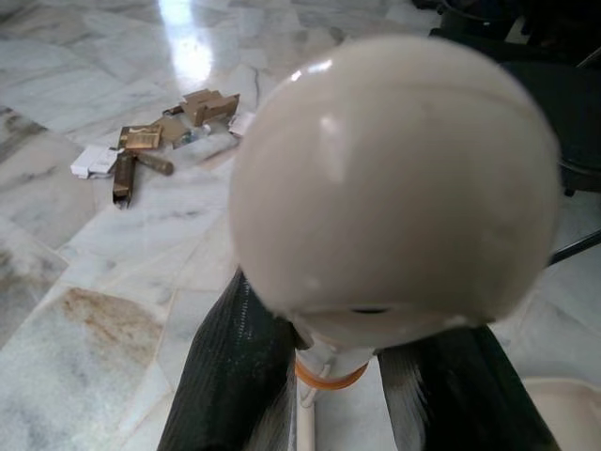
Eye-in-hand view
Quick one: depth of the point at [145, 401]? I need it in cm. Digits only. 75.5
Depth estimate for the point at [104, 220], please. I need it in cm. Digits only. 103.8
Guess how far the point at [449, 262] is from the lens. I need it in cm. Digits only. 5.4
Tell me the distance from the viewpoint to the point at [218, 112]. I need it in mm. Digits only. 1296
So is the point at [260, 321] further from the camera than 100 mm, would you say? no
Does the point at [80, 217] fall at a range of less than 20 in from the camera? no
